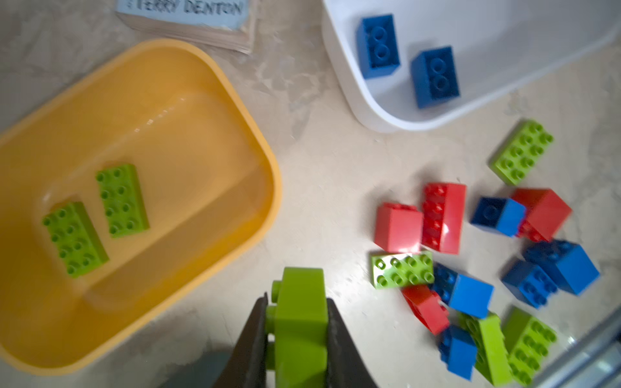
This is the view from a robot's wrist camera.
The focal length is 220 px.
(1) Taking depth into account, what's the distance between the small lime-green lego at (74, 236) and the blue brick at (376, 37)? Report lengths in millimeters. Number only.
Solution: 356
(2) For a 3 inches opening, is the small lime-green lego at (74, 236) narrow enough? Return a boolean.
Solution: True
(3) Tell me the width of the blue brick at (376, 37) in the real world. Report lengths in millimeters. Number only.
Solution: 38
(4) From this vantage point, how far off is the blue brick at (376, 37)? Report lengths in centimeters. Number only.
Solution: 22.4
